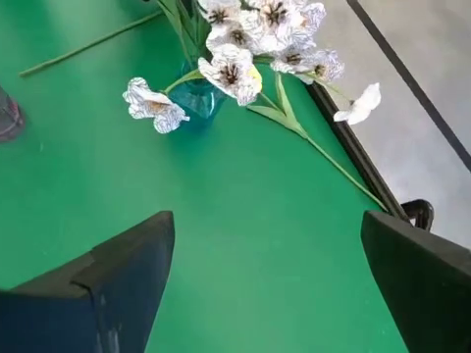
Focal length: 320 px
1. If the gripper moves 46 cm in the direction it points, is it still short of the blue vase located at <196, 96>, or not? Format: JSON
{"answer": false}
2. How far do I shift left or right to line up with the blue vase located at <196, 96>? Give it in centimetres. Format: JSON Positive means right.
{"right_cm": -6.0}
